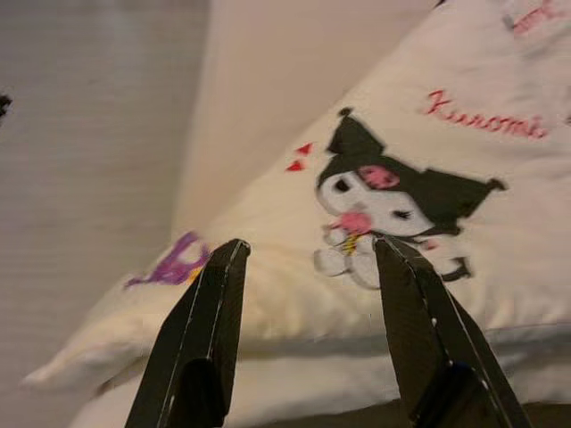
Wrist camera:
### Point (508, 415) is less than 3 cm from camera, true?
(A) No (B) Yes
A

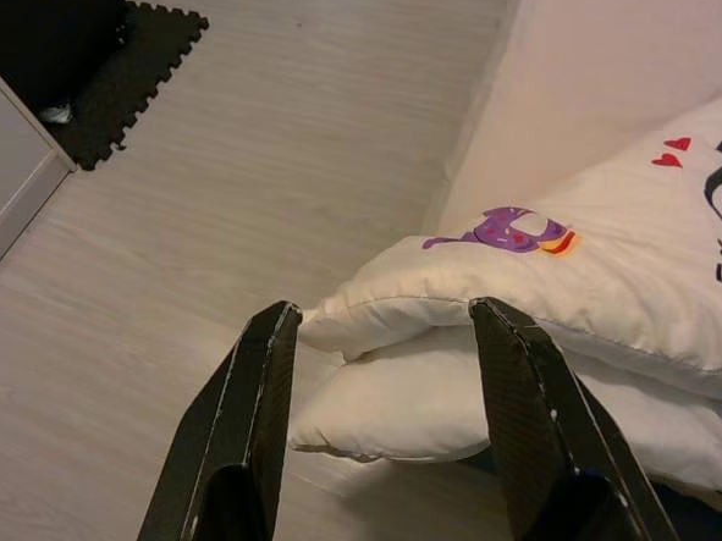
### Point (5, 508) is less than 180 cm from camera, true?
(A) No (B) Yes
B

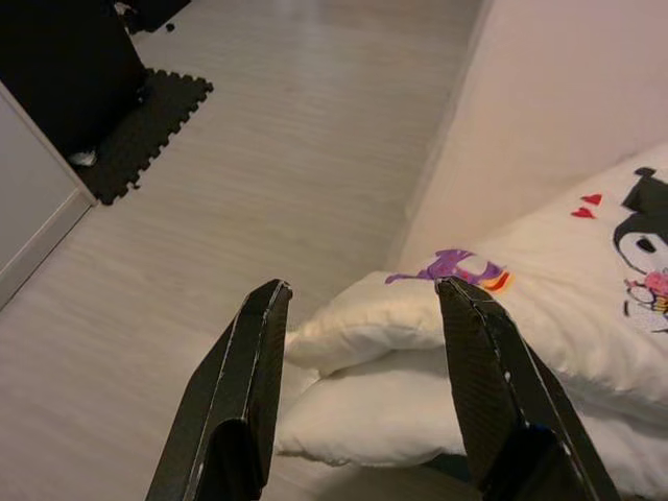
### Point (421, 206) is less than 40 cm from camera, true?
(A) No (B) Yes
A

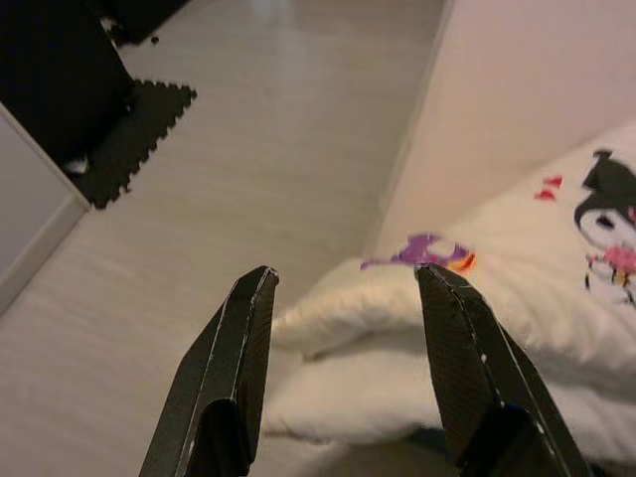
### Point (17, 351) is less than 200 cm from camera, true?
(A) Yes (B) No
A

